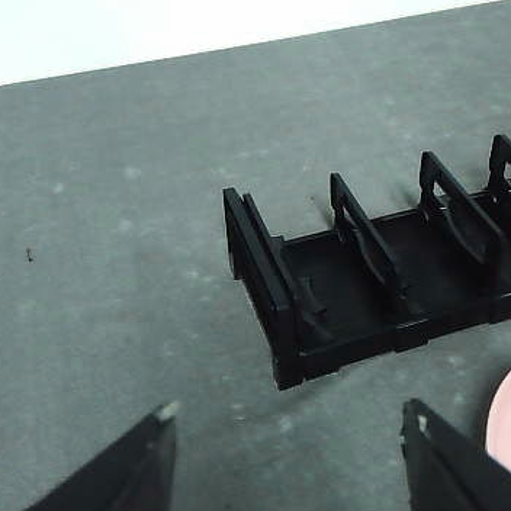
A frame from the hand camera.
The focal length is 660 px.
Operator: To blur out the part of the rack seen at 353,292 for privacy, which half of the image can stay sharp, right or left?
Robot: left
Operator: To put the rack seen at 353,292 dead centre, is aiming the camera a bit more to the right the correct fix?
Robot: yes
